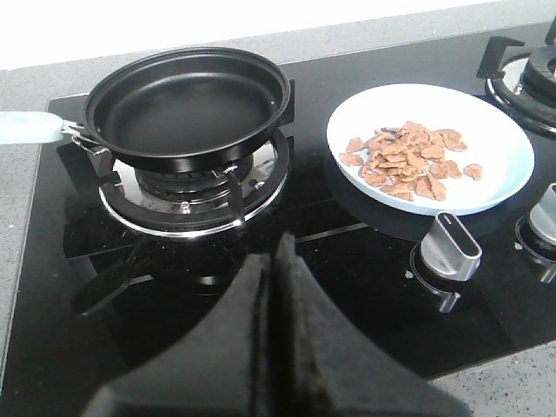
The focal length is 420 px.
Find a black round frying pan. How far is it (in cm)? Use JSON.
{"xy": [194, 109], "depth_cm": 37.5}
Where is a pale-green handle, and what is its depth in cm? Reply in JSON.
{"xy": [20, 126], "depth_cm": 28.0}
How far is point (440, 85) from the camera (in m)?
0.512
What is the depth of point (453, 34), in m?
0.617
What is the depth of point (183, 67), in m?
0.406
